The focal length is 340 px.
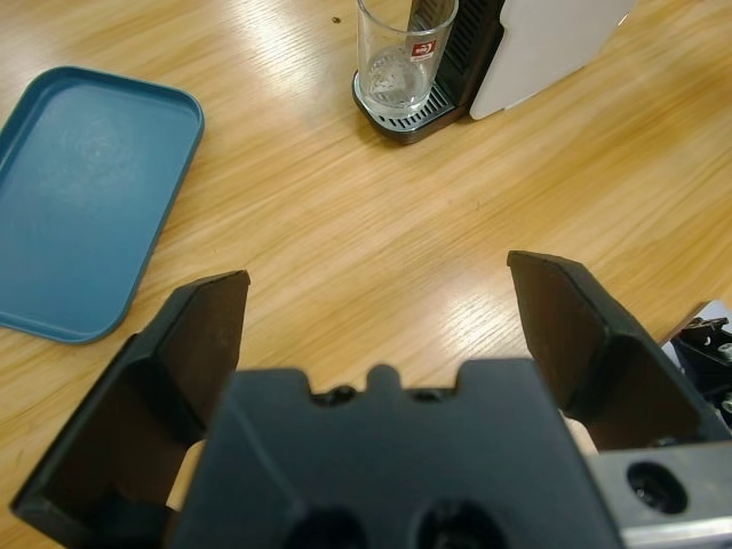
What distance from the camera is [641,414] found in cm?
6.9

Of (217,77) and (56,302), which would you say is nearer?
(56,302)

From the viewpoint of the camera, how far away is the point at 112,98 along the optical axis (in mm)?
313

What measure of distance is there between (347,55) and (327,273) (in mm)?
236

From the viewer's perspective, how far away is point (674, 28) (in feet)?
1.337

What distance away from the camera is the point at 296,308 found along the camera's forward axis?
11.26 inches

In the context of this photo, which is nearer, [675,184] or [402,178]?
[402,178]

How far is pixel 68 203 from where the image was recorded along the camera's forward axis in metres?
0.287

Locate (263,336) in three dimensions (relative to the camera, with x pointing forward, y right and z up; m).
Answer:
(0.278, -0.090, -0.033)

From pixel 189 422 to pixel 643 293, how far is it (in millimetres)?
382

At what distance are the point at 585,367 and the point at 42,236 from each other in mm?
389

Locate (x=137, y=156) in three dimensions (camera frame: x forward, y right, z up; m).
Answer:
(0.302, -0.211, 0.126)

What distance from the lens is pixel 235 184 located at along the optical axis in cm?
30.6

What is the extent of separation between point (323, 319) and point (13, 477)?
0.840ft

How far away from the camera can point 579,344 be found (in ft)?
0.268

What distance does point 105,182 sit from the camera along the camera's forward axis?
29.4 centimetres

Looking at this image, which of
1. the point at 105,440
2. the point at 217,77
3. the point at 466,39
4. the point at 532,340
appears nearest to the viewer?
the point at 105,440

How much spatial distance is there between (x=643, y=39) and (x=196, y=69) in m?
0.512

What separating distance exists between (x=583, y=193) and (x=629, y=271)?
0.286 feet

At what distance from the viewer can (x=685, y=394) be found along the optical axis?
59 millimetres

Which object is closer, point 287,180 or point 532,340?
point 532,340

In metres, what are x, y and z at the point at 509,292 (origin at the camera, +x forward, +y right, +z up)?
(0.307, 0.123, 0.004)

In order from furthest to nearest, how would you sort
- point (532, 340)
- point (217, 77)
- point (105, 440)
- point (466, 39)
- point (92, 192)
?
1. point (217, 77)
2. point (92, 192)
3. point (466, 39)
4. point (532, 340)
5. point (105, 440)
